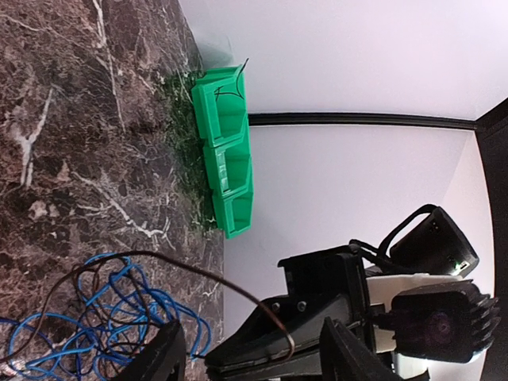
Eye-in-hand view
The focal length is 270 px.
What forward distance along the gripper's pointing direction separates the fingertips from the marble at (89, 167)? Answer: about 0.124 m
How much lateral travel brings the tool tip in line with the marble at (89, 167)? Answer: left: 0.132 m
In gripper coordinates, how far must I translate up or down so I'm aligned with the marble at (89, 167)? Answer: up: 0.026 m
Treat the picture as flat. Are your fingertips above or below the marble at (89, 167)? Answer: below
